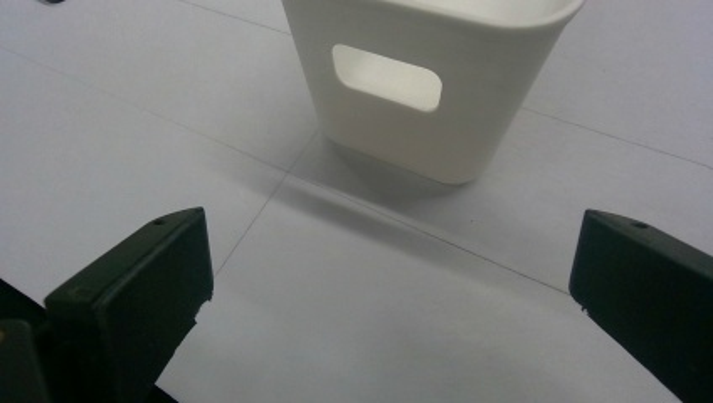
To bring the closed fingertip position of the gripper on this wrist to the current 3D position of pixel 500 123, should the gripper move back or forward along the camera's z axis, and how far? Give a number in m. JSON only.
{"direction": "forward", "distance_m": 0.020}

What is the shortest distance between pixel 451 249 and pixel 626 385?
0.082 m

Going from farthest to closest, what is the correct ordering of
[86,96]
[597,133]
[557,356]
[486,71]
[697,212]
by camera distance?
[86,96] > [597,133] > [697,212] > [557,356] > [486,71]

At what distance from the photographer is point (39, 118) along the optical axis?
8.64 inches

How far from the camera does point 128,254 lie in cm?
6.9

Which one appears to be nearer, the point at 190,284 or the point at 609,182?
the point at 190,284

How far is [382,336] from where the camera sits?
0.495ft

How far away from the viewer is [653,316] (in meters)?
0.067

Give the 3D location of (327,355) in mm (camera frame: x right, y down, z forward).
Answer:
(-12, 63, 149)

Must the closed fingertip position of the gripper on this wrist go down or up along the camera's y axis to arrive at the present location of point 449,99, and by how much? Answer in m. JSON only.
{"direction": "up", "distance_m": 0.041}

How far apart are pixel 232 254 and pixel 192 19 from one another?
0.605ft

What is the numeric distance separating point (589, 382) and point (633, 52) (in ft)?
0.631

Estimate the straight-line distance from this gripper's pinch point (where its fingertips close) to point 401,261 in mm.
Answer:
58

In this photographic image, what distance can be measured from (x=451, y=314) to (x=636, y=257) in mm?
93

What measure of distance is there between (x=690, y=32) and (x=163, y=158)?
12.59 inches

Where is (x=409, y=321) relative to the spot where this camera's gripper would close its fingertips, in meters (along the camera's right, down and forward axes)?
(0.014, 0.044, 0.041)

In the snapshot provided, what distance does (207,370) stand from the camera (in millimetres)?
148

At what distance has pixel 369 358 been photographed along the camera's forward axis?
5.81 inches

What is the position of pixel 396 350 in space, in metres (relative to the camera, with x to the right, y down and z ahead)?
(0.016, 0.061, 0.148)

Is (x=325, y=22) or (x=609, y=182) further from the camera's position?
(x=609, y=182)

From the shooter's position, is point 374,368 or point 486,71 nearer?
point 486,71

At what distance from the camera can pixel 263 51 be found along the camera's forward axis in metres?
0.236

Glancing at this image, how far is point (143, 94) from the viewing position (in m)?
0.224

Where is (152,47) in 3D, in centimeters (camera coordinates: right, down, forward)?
(-13.7, -10.3, 24.4)

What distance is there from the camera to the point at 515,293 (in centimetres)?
15.6

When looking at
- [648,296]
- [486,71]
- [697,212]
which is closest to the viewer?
[648,296]

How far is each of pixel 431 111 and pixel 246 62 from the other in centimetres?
14.9
